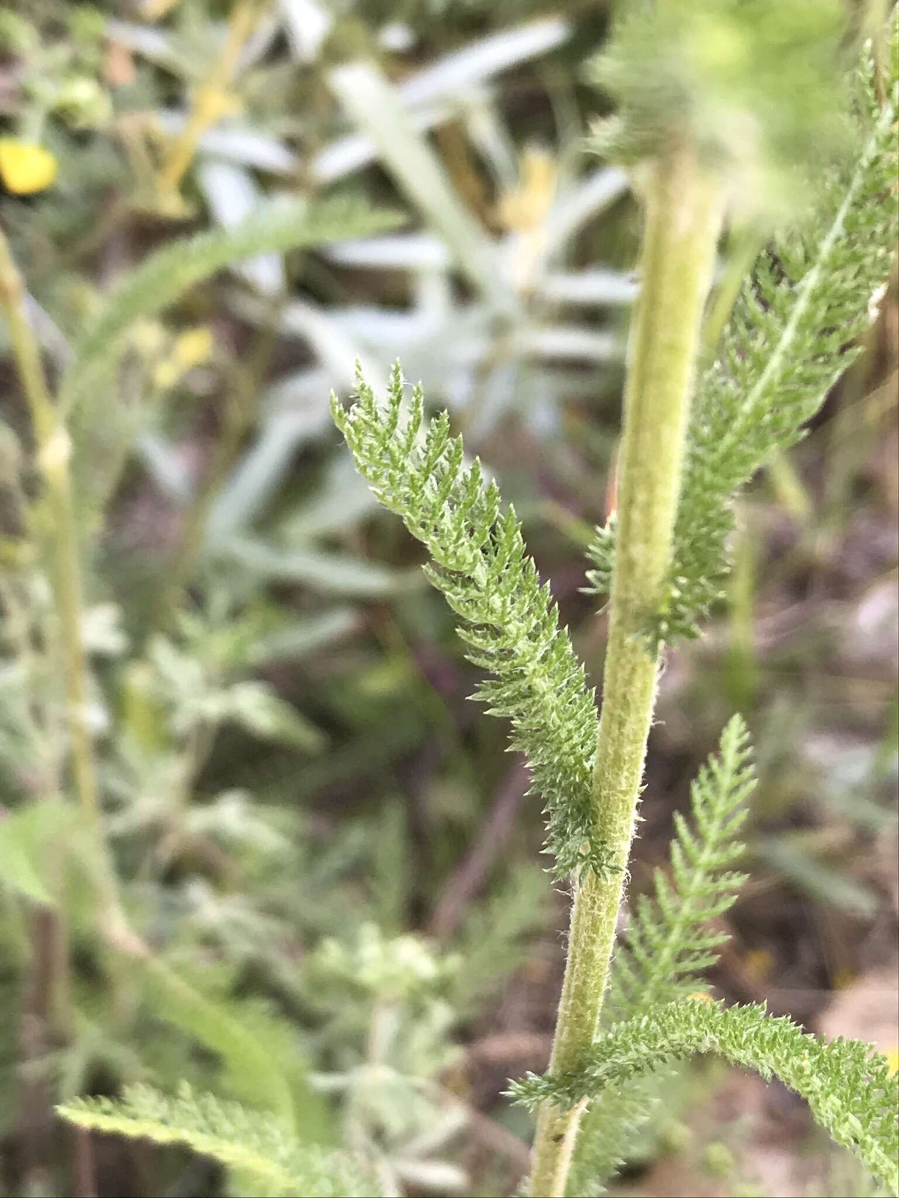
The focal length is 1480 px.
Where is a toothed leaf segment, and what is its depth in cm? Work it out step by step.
Location: (489, 604)
Edges: (360, 378), (608, 866)
Size in pixels = sqrt((608 - 360)^2 + (866 - 378)^2) = 547 px
Real size: about 3.8 cm
Distance from the camera = focal length * real size / size in pixels = 1480 * 3.8 / 547 = 10.3 cm
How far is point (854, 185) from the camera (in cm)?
10.1
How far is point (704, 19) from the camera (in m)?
0.09
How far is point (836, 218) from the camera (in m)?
0.10
